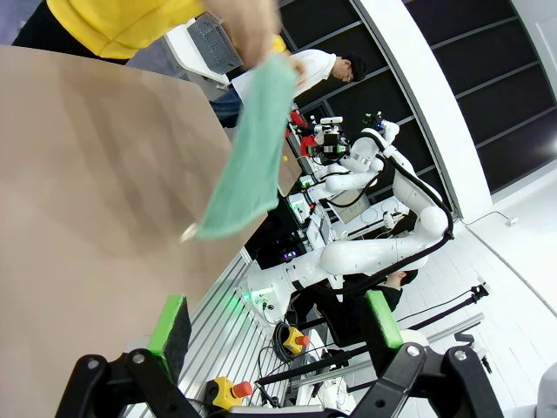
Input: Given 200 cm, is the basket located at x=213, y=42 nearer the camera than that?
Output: yes
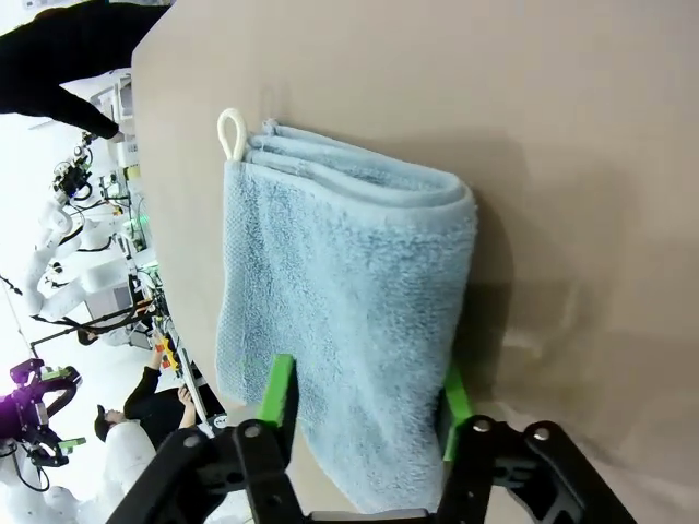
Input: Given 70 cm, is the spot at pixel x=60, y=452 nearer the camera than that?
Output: yes
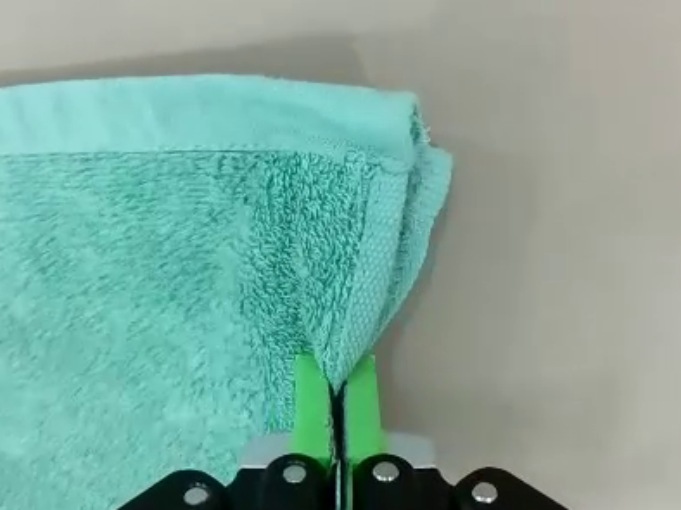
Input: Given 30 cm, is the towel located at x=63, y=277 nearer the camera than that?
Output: yes
